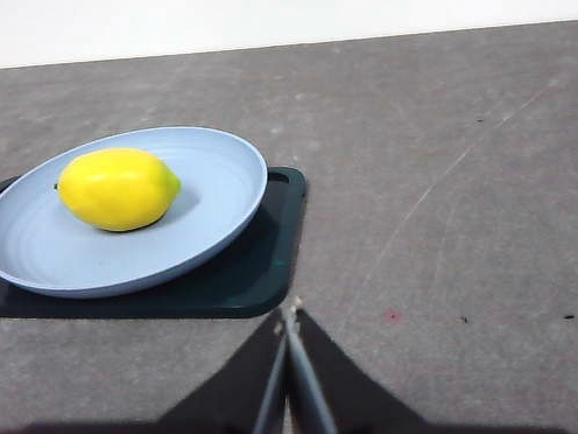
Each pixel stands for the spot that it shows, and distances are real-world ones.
[request] How far off is the spot at (478, 159) from the spot at (273, 399)? Roughly is fine. Spell it out.
[reply] Thirty-six centimetres.
[request] The spot at (450, 235) vs the spot at (5, 36): is the first one farther from the camera? (yes/no)
[reply] No.
[request] Please report the distance between the lens and the spot at (305, 371). Roughly is fine. Spell it out.
[reply] Ten centimetres.
